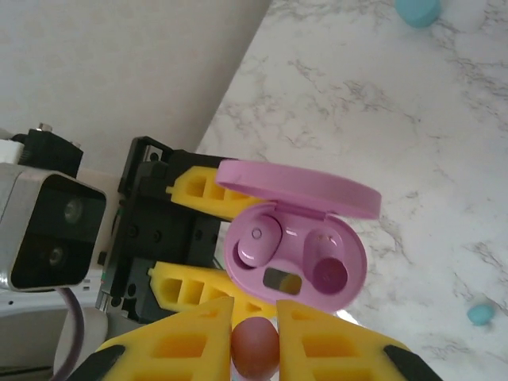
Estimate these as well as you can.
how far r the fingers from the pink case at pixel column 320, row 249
Measured at the fingertips, my distance to the pink case is 4.2 centimetres.
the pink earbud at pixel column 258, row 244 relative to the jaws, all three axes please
For the tool tip to get to the pink earbud at pixel column 258, row 244, move it 0.1 centimetres right, 0.0 centimetres up and 3.4 centimetres forward.
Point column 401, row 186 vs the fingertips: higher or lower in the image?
In the image, point column 401, row 186 appears higher than the fingertips.
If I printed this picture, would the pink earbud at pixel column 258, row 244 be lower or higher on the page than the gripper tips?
The pink earbud at pixel column 258, row 244 is higher in the picture.
